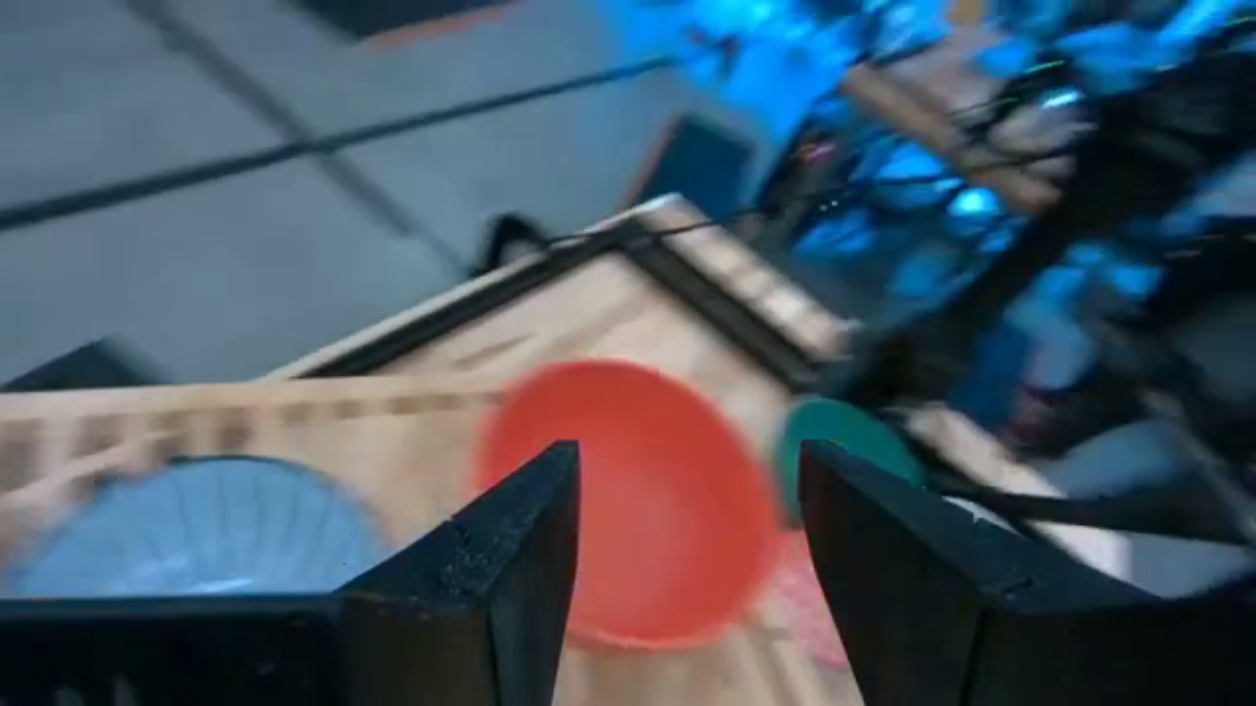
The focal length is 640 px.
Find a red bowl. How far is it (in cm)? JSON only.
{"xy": [678, 508], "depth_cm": 35.7}
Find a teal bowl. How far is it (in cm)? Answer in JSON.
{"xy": [827, 420], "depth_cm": 68.2}
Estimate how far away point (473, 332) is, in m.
0.64
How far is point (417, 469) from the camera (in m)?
0.35
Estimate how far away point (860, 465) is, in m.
0.09
